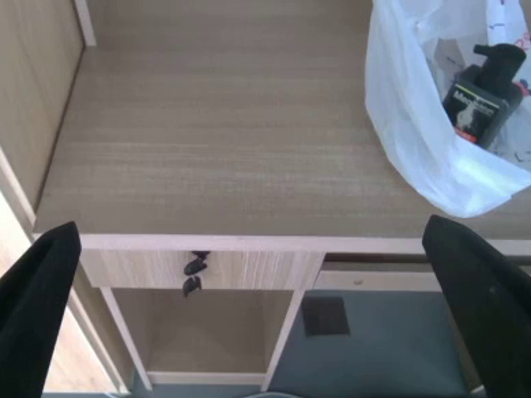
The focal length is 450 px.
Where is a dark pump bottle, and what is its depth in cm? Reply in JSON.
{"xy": [485, 94], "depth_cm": 44.0}
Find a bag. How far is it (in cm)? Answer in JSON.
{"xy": [428, 33], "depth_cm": 61.0}
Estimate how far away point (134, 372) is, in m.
1.082
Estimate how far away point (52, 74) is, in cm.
51.9
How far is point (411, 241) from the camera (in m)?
0.459
